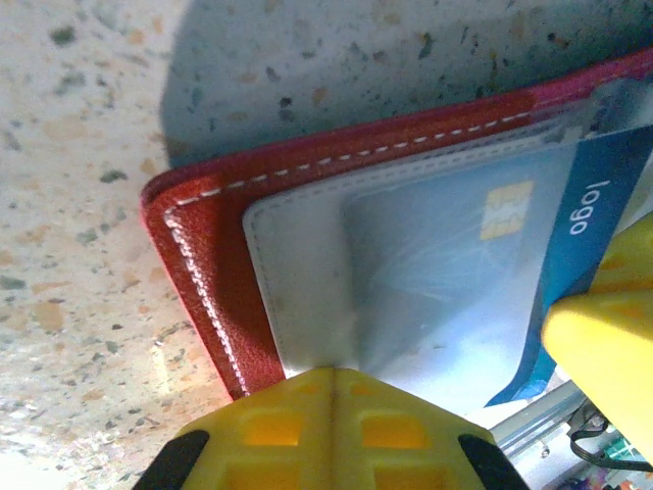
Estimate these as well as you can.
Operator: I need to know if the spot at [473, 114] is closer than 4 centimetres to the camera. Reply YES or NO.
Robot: NO
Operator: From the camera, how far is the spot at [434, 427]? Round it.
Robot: About 7 centimetres from the camera.
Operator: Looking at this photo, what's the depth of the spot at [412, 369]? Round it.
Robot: Somewhere near 10 centimetres.
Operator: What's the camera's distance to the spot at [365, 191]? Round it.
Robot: The camera is 6 centimetres from the spot at [365, 191].
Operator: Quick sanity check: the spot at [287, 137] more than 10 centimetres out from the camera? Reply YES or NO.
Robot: NO
